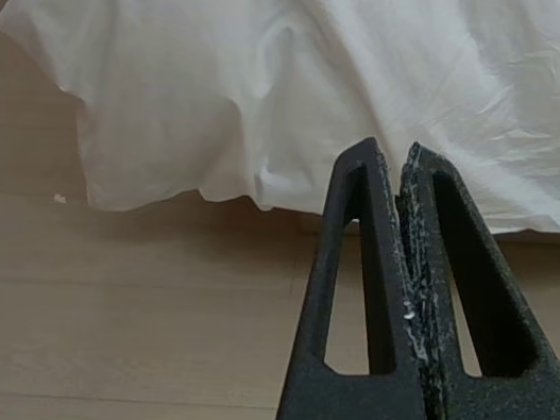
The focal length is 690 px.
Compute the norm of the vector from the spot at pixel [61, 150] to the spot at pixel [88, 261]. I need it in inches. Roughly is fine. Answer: 12 in
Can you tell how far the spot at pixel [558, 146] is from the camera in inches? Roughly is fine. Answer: 29 in
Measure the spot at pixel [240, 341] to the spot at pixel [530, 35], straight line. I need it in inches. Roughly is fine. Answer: 21 in
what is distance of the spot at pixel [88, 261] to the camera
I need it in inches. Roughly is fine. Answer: 41 in
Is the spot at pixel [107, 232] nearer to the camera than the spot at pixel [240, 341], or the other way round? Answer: the spot at pixel [240, 341]
